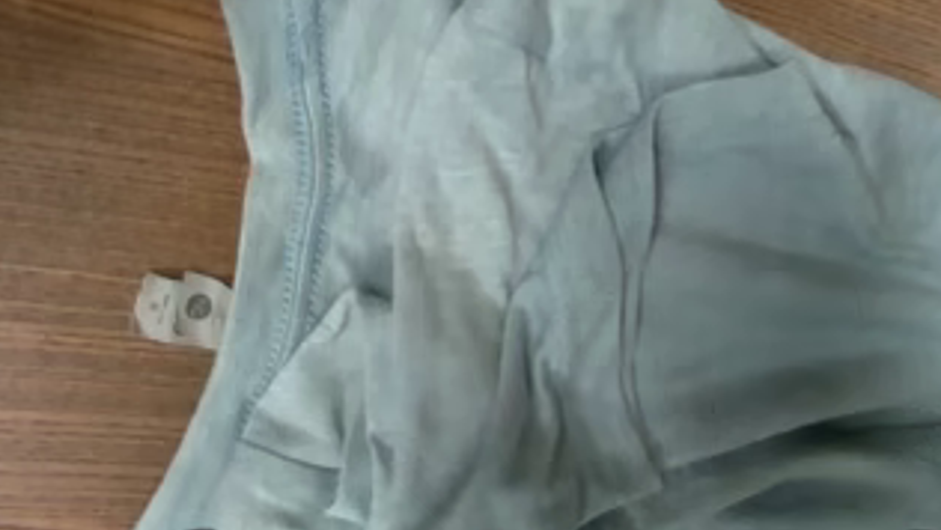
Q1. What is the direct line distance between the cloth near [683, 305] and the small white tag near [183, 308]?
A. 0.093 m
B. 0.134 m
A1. B

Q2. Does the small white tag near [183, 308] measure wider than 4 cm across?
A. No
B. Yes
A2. A

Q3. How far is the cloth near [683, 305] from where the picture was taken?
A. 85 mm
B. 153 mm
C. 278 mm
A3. C

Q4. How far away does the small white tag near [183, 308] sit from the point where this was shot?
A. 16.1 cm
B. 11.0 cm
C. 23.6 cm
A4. C

